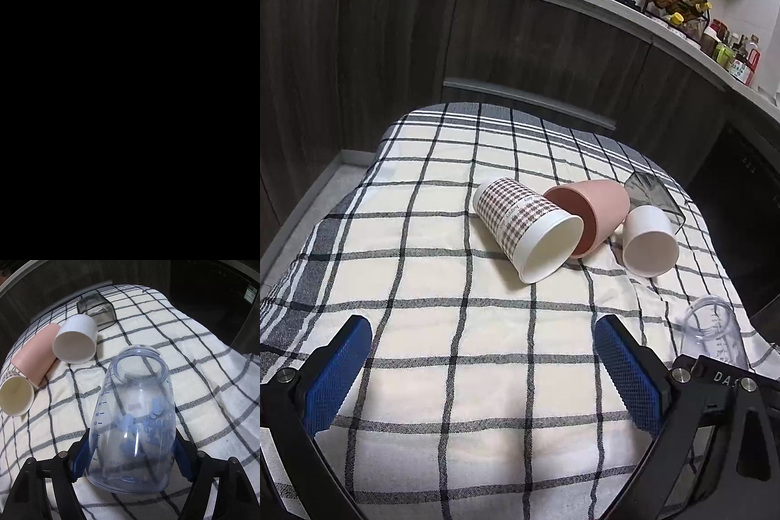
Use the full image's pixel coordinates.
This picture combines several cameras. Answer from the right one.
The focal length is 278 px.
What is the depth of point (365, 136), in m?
0.942
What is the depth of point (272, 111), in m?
0.500
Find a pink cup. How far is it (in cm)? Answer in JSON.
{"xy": [595, 209], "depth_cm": 23.7}
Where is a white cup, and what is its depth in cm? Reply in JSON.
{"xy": [651, 243], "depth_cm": 26.1}
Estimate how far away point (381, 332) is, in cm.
19.4
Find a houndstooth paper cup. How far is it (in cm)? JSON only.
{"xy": [525, 227], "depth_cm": 22.2}
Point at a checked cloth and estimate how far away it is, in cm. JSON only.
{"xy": [441, 295], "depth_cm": 22.8}
